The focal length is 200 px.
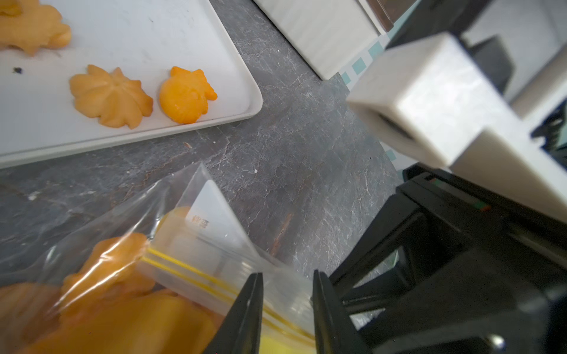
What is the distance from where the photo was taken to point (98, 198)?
113mm

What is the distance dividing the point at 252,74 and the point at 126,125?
0.171 m

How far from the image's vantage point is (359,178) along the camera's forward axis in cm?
35.1

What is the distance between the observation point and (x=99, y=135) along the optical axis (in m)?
0.124

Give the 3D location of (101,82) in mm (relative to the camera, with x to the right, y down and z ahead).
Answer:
(-118, -53, 126)

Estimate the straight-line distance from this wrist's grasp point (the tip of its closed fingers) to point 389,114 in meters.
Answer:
0.082

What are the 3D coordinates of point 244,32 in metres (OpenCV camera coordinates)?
(-0.062, -0.192, 0.291)

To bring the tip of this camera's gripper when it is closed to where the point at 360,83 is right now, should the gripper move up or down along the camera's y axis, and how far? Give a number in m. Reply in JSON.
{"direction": "up", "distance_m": 0.080}

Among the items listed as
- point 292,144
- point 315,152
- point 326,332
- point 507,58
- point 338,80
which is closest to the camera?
point 507,58

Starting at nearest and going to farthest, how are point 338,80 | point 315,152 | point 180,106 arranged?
1. point 180,106
2. point 315,152
3. point 338,80

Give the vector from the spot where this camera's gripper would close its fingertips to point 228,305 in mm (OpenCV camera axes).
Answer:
(-36, 28, 28)

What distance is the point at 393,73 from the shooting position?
0.191 ft

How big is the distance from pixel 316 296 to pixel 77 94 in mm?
174

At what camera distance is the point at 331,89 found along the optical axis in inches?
17.18

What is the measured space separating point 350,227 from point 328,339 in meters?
0.218

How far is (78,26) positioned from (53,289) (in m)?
0.160

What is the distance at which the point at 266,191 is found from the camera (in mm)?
198

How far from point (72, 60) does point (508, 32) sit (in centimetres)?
21.3

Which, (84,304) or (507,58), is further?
(84,304)

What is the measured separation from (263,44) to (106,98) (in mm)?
251

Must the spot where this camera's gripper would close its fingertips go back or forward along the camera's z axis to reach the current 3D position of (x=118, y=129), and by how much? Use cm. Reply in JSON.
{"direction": "forward", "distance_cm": 3.6}

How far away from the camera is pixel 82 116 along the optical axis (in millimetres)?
121

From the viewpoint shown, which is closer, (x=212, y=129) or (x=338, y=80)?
(x=212, y=129)

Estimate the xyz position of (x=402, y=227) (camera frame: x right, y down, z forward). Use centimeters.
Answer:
(6.3, 2.8, 10.7)

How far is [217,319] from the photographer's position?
0.119 m

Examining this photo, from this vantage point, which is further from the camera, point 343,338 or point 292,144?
point 292,144

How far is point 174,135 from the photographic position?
0.521 ft
